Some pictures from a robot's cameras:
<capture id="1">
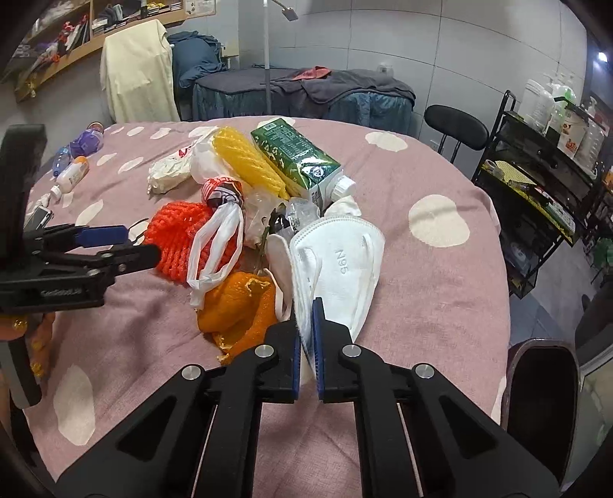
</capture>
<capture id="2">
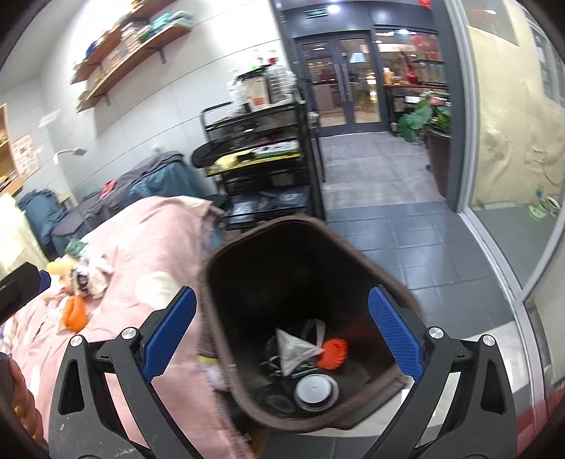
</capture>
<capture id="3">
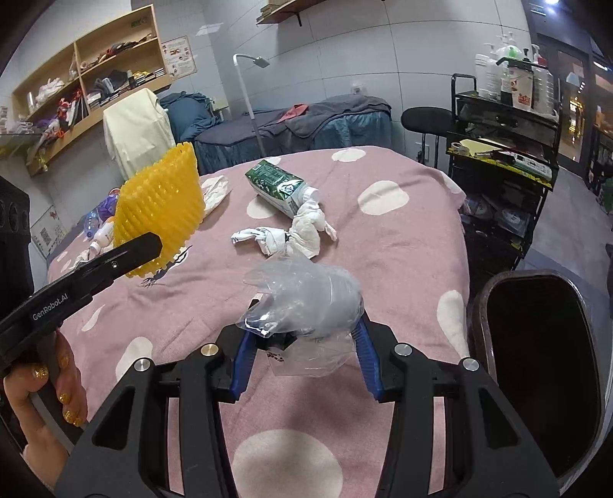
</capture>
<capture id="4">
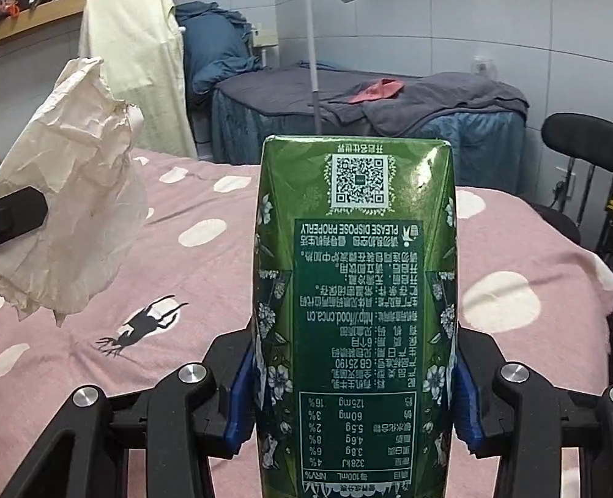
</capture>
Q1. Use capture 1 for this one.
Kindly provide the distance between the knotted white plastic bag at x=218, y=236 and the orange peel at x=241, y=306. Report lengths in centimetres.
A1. 4.9 cm.

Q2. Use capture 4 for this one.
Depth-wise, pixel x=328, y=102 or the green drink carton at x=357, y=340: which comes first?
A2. The green drink carton at x=357, y=340.

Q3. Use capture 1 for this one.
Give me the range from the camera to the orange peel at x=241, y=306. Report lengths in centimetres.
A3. 14.4 cm.

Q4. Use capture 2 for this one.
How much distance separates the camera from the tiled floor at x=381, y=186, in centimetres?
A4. 192.8 cm.

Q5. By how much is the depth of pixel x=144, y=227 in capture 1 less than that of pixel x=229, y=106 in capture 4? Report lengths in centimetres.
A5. 155.9 cm.

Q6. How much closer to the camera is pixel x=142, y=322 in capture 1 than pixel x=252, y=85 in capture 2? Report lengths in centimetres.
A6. 44.8 cm.

